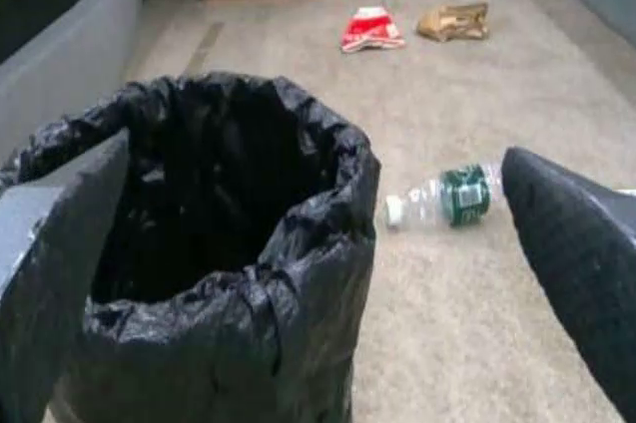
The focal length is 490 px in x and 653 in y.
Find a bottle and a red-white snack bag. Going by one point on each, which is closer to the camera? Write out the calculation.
Bottle: pixel (461, 195), depth ≈ 71.5 cm
Red-white snack bag: pixel (371, 30), depth ≈ 130.9 cm
Depths: 71.5 < 130.9
Closer to the camera: bottle
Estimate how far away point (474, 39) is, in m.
1.289
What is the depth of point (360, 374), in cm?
56.2
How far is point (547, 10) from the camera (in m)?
1.423
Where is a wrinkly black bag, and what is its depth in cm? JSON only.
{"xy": [212, 364], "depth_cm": 24.2}
